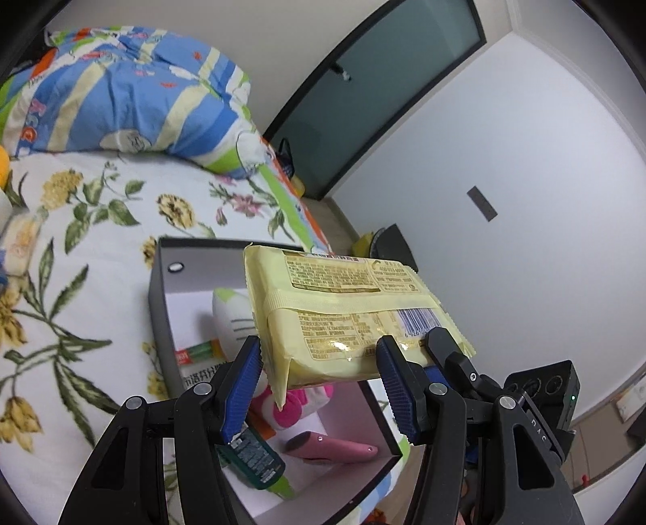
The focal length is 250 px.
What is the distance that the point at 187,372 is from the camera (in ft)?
0.784

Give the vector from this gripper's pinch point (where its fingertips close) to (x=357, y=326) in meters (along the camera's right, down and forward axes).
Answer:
(0.020, -0.007, 0.001)

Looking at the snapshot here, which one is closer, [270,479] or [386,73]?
[270,479]

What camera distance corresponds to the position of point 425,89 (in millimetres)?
1362

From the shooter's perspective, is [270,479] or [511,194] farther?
[511,194]

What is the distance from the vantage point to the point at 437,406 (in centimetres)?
6.6

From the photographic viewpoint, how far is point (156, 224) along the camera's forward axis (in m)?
0.340

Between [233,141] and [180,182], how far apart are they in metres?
0.152

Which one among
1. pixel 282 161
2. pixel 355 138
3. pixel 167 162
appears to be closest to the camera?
pixel 167 162

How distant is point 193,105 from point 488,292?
5.998ft

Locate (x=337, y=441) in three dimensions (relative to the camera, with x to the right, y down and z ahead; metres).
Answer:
(0.020, 0.197, 0.248)

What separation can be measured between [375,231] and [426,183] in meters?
0.560

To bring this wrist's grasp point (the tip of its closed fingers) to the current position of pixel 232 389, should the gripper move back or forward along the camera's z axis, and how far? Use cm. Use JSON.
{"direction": "back", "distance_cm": 5.4}

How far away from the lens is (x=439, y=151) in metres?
1.520

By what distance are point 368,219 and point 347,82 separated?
3.597 ft

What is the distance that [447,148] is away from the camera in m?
1.471

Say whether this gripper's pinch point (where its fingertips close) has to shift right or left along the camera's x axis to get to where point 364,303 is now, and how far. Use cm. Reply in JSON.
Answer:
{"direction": "right", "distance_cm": 2.5}

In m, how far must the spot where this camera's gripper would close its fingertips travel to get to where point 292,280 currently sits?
0.035

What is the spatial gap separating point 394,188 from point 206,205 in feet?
5.409

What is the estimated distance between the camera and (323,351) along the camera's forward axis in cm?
11.6

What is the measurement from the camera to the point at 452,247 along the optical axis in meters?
1.570

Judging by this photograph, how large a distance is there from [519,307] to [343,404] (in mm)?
1649

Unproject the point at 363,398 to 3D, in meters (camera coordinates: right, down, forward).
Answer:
(0.054, 0.157, 0.287)

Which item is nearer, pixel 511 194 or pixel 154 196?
pixel 154 196

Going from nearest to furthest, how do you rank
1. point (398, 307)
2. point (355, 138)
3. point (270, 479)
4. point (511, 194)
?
point (398, 307), point (270, 479), point (511, 194), point (355, 138)

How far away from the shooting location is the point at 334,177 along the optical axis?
1.964m

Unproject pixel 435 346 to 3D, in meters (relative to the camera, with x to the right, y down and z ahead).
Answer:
(0.068, 0.043, 0.133)
